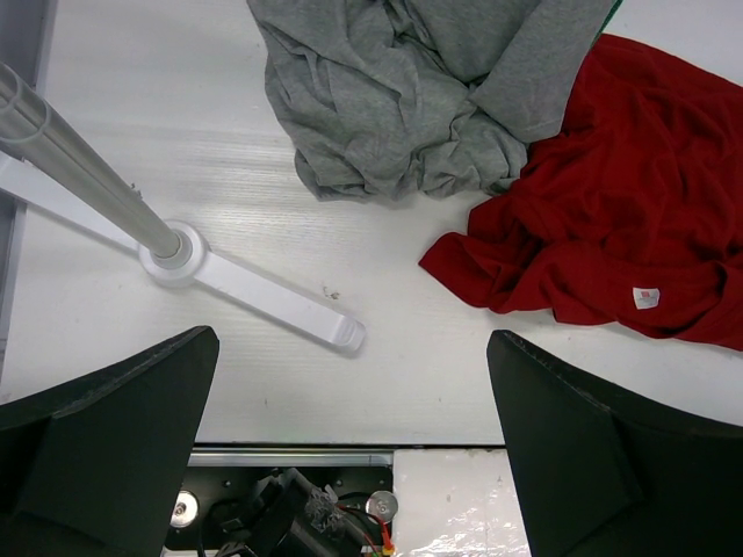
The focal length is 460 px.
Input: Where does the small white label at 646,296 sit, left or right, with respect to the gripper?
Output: right
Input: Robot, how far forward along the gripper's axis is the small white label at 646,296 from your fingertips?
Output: around 19.6 cm
